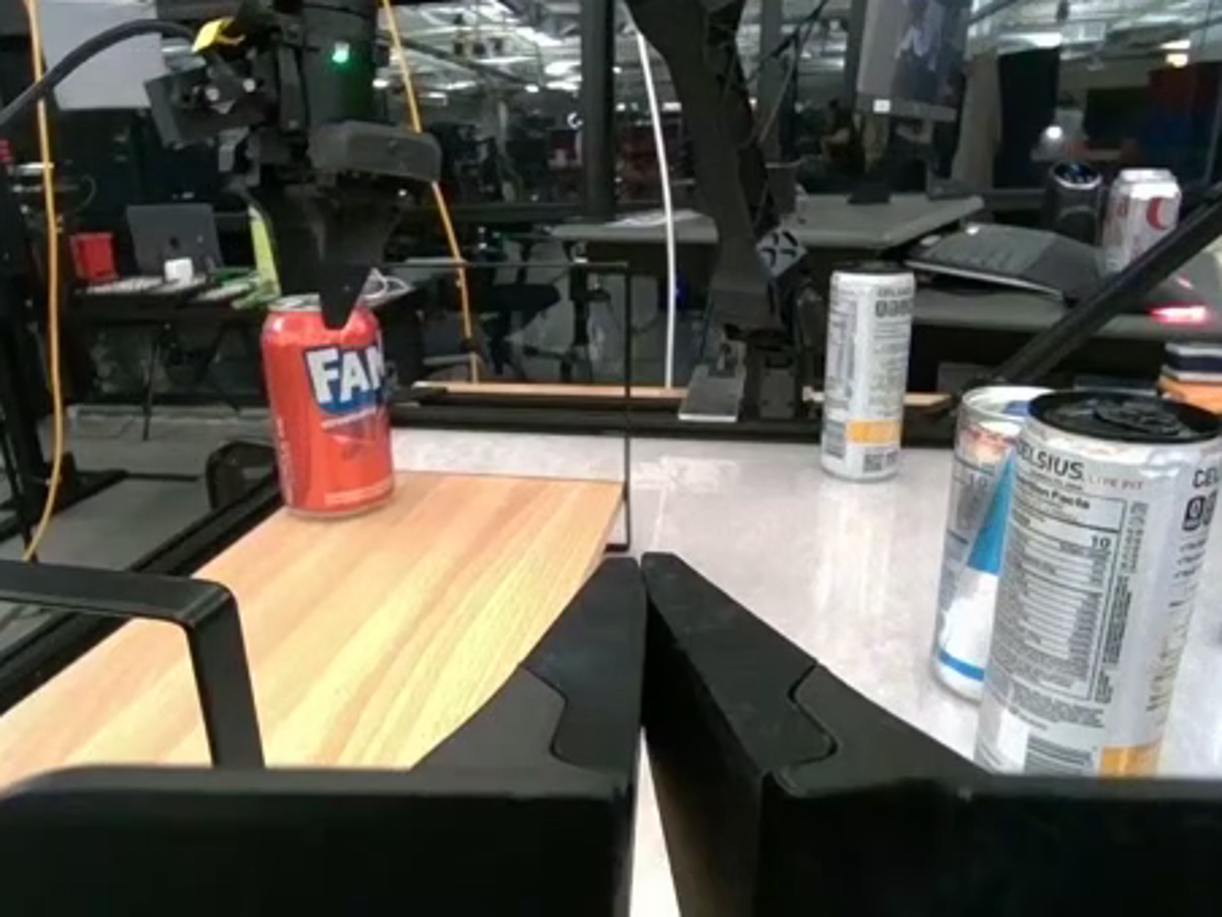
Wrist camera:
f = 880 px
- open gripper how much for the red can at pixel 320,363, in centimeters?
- 6.3 centimeters
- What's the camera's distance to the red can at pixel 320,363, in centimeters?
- 46.7 centimeters
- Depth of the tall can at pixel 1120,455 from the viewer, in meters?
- 0.256 meters
